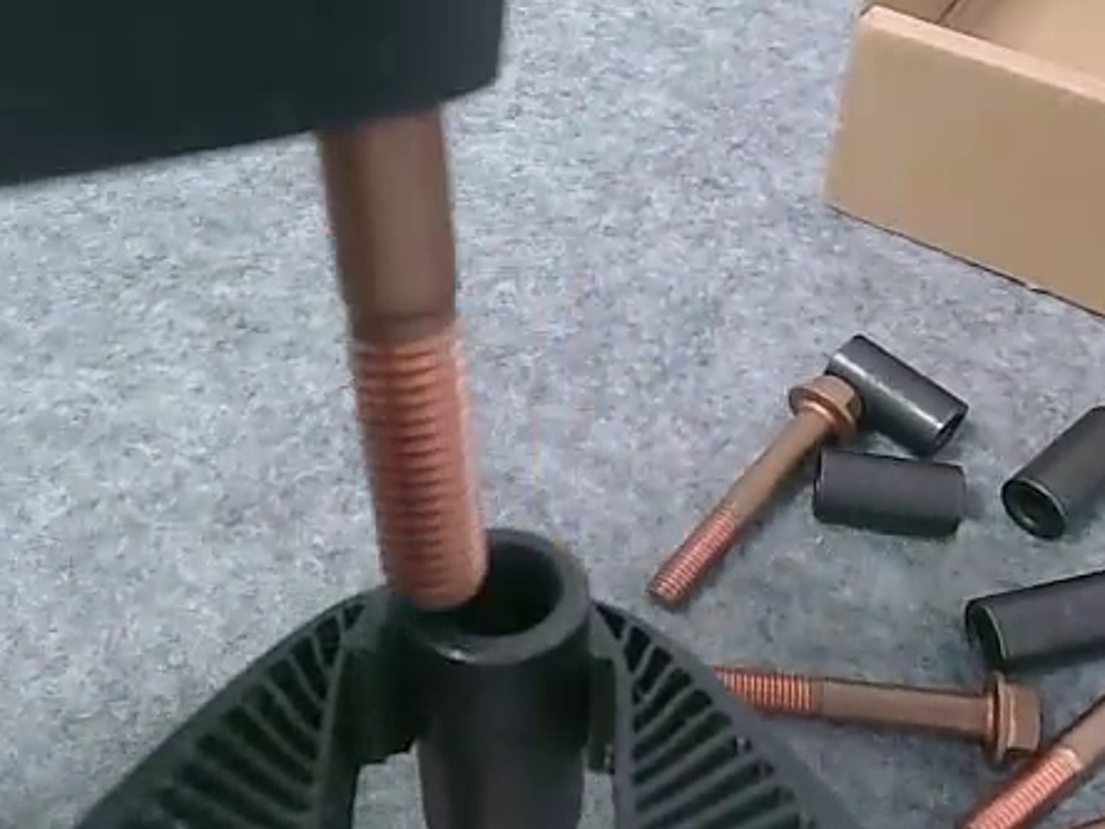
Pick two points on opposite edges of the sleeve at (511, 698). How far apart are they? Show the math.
Physical size ~ 1.9 cm
Opposite edges: (413, 711), (591, 689)
Size in pixels = sqrt((591 - 413)**2 + (711 - 689)**2) = 179 px
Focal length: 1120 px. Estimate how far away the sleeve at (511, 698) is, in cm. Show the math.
Depth = focal length * physical size / size in pixels = 1120 * 1.9 / 179 = 11.9 cm
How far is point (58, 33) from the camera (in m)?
0.049
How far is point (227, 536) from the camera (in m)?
0.293
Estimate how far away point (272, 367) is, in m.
0.323
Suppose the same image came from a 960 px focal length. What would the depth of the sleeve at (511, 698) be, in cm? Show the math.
Depth = focal length * physical size / size in pixels = 960 * 1.9 / 179 = 10.2 cm
